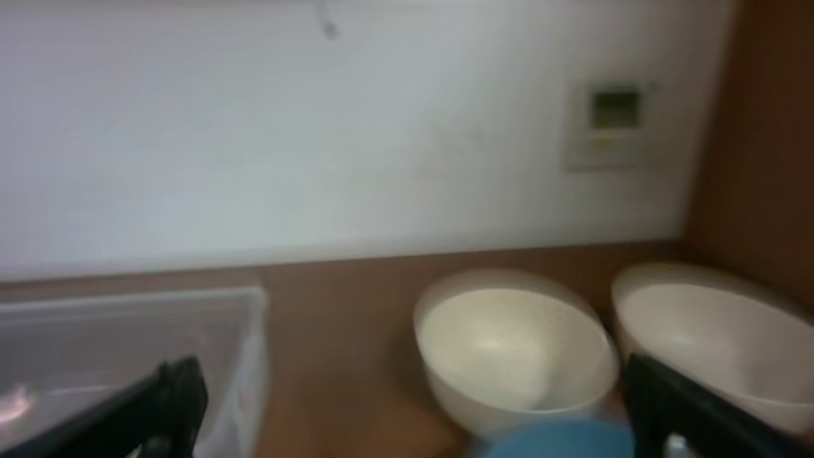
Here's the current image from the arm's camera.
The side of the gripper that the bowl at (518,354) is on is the right.
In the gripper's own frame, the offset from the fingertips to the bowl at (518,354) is 12.2 cm right, 23.8 cm down and 27.7 cm forward.
